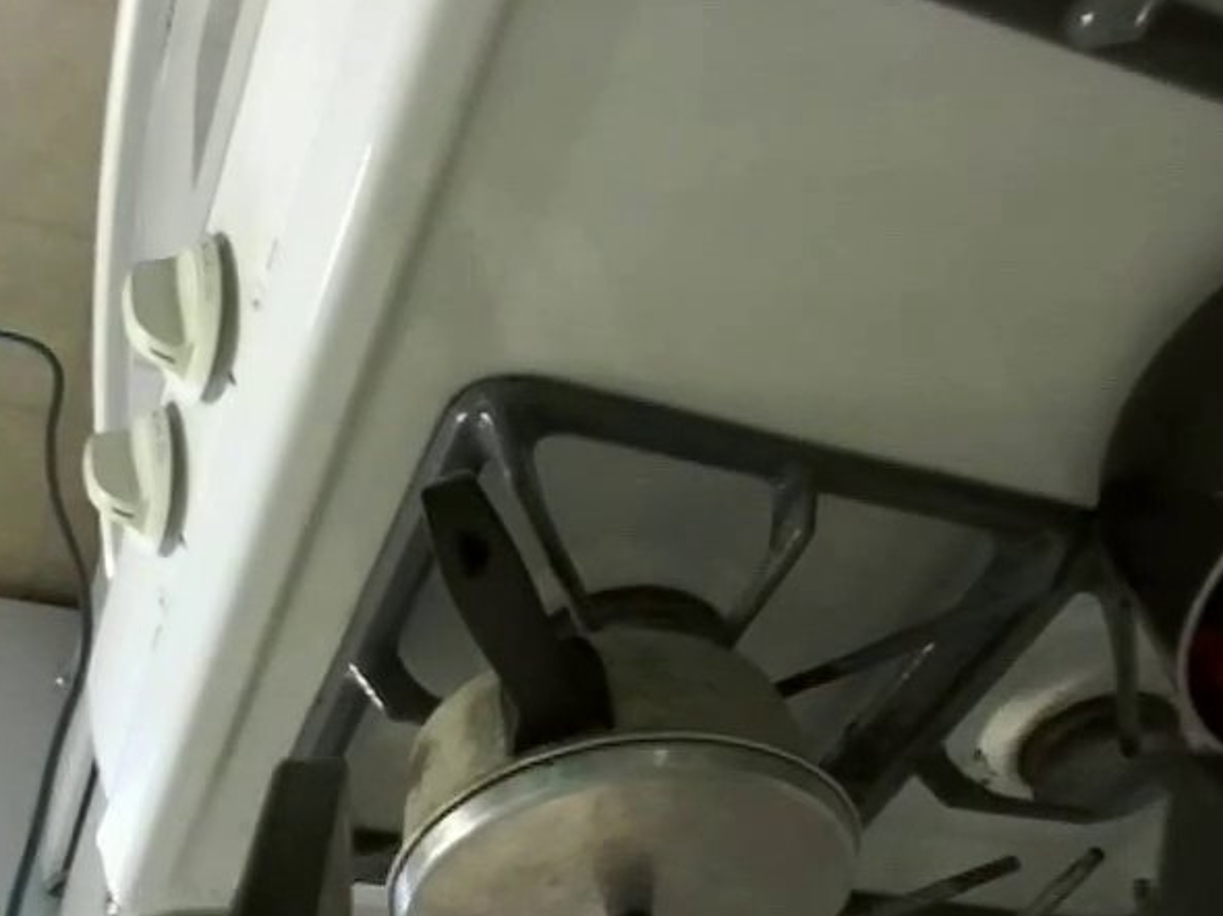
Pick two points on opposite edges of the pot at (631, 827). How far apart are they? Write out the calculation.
Actual size ≈ 13.3 cm
Edges: (416, 740), (825, 774)
Size in pixels = √((825 - 416)² + (774 - 740)²) = 410 px
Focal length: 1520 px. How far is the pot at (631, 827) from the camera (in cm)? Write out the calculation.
Depth = focal length × actual size / size in pixels = 1520 × 13.3 / 410 = 49.3 cm
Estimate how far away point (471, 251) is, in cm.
42.5
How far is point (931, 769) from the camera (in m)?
0.61
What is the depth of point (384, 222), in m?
0.41
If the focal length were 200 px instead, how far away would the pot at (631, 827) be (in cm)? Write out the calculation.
Depth = focal length × actual size / size in pixels = 200 × 13.3 / 410 = 6.5 cm
